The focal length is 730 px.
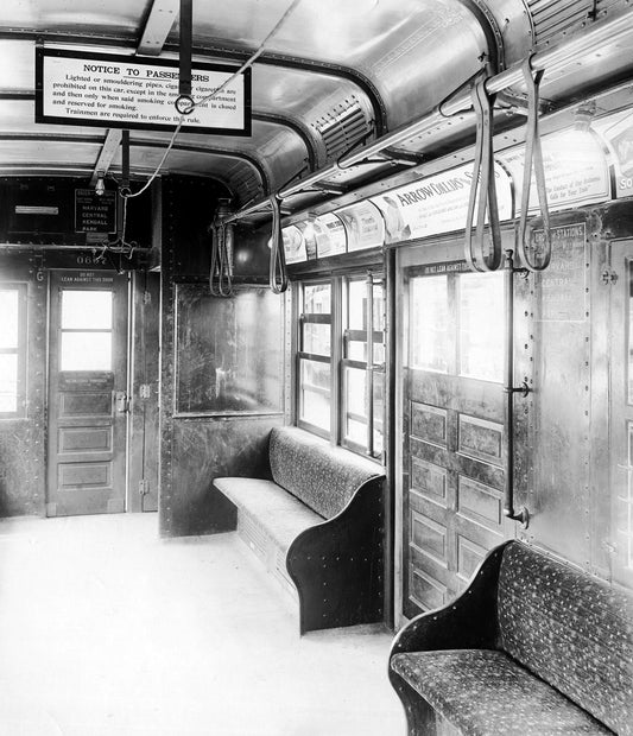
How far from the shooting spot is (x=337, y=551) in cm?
446

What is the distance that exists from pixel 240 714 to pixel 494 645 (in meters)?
1.26

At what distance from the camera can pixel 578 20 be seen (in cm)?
242

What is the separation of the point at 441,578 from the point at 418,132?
2404 mm

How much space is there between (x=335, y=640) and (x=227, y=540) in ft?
7.15

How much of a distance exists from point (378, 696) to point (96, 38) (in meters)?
3.39

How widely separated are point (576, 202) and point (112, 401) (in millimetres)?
5368

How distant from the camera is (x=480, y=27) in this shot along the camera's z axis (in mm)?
2834

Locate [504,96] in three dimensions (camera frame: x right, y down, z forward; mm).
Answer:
(647, -936, 2521)

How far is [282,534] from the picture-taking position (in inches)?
184

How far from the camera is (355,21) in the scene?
3154 mm

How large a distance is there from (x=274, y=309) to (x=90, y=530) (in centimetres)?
262

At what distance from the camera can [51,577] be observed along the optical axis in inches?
213

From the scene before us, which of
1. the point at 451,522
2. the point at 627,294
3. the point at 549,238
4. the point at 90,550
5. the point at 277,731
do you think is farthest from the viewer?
the point at 90,550

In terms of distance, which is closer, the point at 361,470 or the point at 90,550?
the point at 361,470

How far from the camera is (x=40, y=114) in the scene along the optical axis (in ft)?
9.43

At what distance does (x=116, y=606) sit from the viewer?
16.0 ft

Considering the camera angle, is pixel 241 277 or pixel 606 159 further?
pixel 241 277

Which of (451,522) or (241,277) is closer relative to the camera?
(451,522)

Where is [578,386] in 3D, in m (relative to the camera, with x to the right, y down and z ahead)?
(1.06, 0.07, 2.95)

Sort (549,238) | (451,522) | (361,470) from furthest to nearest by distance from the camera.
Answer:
(361,470)
(451,522)
(549,238)

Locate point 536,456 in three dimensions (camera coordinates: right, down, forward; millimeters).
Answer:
(965, 388, 3211)

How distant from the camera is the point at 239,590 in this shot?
5.14m
